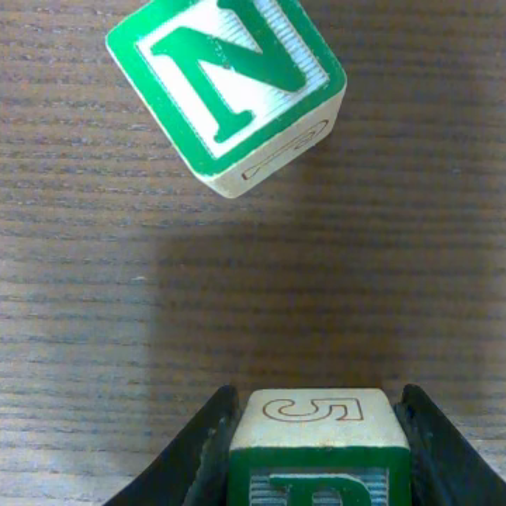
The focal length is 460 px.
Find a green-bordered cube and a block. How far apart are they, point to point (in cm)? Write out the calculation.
Green-bordered cube: at (318, 449), depth ≈ 7.2 cm
Block: at (228, 62), depth ≈ 7.2 cm
Gap in the image plane ≈ 6.3 cm
Depth gap = 7.2 - 7.2 = 0.0 cm
Total distance = √(gap in the image plane² + depth gap²) = √(6.3² + 0.0²) = 6.3 cm
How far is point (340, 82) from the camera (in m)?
0.073
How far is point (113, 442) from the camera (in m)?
0.102
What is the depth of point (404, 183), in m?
0.104
